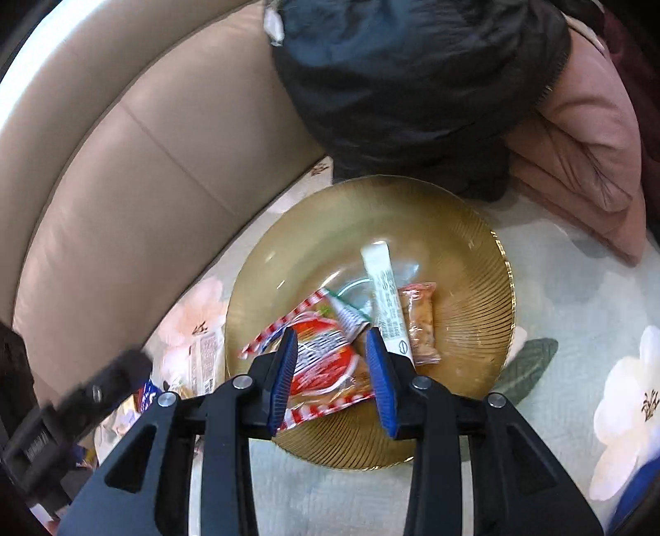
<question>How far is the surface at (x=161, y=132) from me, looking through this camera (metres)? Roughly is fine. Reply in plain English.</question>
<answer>0.26 m, roughly.</answer>
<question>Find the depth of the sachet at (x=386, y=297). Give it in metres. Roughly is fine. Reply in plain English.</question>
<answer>About 0.21 m from the camera.</answer>
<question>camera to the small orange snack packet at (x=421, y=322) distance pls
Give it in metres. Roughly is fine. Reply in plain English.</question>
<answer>Roughly 0.21 m from the viewpoint.</answer>
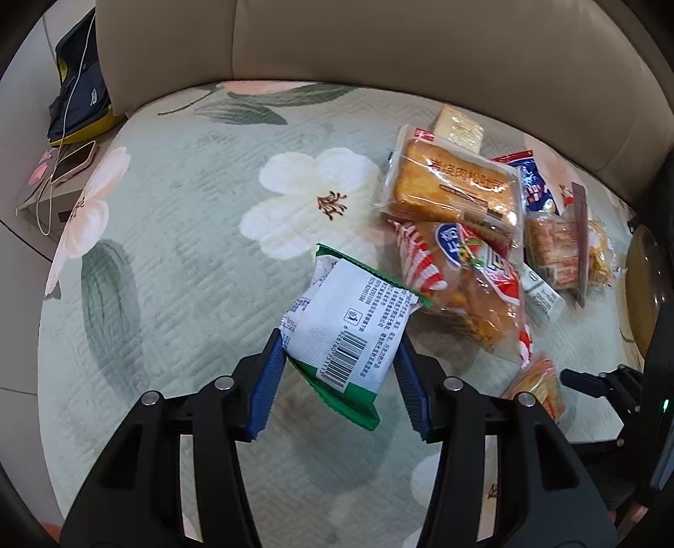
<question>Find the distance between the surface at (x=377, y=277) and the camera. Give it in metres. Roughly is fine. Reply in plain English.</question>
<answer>Maybe 0.12 m.</answer>
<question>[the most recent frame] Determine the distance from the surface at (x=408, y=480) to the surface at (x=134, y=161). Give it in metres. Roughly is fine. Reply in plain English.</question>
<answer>The distance is about 0.40 m.</answer>
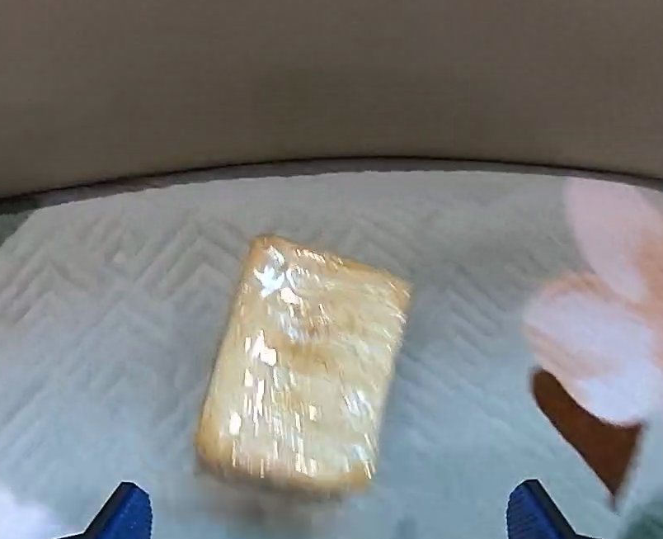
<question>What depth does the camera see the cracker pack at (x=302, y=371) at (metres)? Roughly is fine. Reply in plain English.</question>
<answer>Roughly 0.15 m.</answer>
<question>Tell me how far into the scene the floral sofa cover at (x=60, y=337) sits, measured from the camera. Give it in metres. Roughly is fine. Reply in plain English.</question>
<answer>The floral sofa cover at (x=60, y=337) sits about 0.18 m away.</answer>
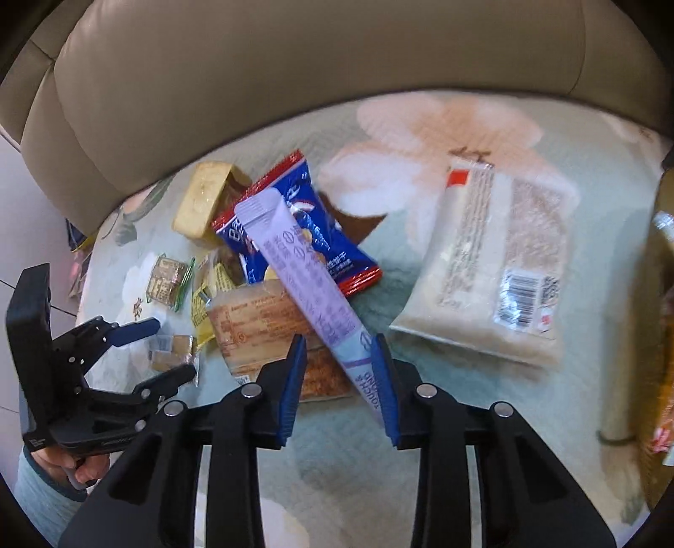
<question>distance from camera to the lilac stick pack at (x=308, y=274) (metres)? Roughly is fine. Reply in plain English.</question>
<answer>Somewhere near 0.12 m.</answer>
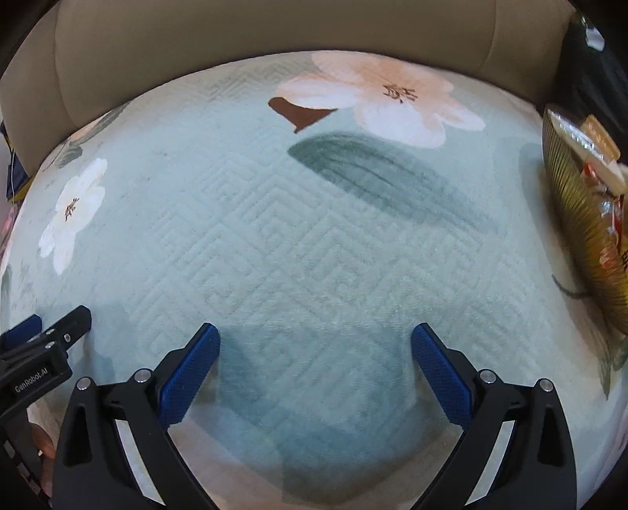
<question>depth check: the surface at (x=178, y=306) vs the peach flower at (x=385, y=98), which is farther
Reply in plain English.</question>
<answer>The peach flower at (x=385, y=98) is the more distant one.</answer>
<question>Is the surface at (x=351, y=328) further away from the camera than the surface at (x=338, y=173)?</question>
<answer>No</answer>
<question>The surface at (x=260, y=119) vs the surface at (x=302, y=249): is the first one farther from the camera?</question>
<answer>Yes</answer>
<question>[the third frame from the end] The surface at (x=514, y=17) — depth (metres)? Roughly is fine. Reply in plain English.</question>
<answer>Maybe 0.18 m.</answer>
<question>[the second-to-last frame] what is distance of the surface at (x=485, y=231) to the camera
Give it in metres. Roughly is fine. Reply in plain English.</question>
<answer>The surface at (x=485, y=231) sits about 0.13 m away.</answer>
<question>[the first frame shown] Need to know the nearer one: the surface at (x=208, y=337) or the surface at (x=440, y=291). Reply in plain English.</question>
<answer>The nearer one is the surface at (x=440, y=291).</answer>
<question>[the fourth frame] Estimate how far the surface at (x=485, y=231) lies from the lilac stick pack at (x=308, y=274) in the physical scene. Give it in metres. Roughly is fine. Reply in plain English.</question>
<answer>Around 0.10 m.</answer>
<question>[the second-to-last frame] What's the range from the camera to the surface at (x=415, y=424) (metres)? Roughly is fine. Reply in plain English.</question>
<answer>It's roughly 0.06 m from the lens.</answer>
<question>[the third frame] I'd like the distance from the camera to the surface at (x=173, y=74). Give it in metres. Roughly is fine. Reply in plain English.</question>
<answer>Looks like 0.17 m.</answer>
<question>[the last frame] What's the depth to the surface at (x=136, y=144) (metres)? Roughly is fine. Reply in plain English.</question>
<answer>Approximately 0.18 m.</answer>
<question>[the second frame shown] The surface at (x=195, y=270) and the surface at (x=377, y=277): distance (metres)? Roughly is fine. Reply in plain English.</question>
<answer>Roughly 0.14 m in a straight line.</answer>
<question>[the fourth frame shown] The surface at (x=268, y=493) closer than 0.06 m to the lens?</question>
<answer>No</answer>
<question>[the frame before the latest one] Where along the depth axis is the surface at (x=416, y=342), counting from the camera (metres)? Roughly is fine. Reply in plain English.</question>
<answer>0.14 m, roughly.</answer>
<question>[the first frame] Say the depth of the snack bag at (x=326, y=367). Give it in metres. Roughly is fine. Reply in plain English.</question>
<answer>I'd estimate 0.20 m.</answer>
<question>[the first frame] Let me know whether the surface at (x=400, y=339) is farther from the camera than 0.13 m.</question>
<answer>Yes</answer>
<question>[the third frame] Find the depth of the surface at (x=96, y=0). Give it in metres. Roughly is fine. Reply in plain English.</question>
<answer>The surface at (x=96, y=0) sits about 0.14 m away.</answer>
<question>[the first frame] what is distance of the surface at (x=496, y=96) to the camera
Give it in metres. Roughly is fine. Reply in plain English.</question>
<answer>Depth: 0.12 m.</answer>
